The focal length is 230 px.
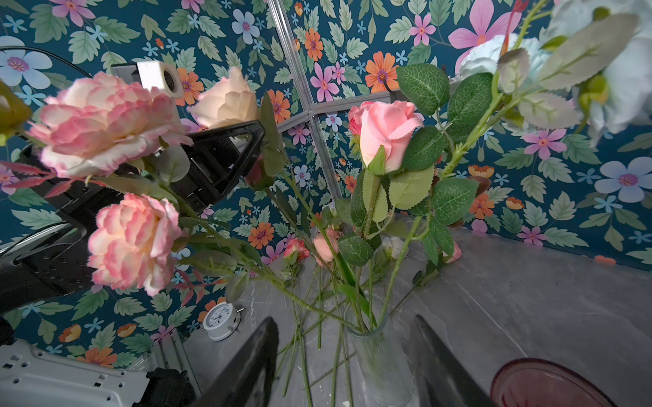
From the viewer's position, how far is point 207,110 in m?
0.232

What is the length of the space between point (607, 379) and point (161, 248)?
617mm

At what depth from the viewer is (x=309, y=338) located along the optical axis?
552 millimetres

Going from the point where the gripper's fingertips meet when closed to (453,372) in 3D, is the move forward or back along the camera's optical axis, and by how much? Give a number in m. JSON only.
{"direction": "back", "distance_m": 0.029}

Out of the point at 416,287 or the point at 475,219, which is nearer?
the point at 416,287

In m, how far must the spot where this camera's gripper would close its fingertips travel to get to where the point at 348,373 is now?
0.469

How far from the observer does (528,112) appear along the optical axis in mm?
146

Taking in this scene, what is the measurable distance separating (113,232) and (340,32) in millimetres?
717

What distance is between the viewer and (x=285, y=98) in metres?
0.856

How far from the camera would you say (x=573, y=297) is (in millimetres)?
457

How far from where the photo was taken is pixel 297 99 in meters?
0.895

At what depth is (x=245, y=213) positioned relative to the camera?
81.7 cm

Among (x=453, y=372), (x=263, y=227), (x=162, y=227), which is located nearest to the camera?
(x=453, y=372)

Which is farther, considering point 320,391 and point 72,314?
point 72,314

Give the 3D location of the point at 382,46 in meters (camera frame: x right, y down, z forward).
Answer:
(0.120, -0.374, 0.602)

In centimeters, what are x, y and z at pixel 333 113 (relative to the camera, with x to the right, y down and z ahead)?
(-1.1, -29.5, 85.0)

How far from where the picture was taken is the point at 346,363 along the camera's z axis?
18.94 inches

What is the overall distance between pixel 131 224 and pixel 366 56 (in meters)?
0.668

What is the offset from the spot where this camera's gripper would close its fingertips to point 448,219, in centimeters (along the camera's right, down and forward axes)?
(9.5, -3.4, 10.0)

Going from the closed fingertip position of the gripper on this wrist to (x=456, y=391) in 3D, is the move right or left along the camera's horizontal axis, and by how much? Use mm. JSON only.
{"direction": "right", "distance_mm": 31}

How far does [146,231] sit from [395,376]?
15.96 inches

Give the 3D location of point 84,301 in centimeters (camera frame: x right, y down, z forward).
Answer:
(-62.2, 23.6, 56.3)

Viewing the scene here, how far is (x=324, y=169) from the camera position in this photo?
3.346ft

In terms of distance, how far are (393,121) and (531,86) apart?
8.3 cm

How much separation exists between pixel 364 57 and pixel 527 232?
615mm

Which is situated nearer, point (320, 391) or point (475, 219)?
point (320, 391)

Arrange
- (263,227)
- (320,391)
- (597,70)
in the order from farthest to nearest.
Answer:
(263,227)
(320,391)
(597,70)
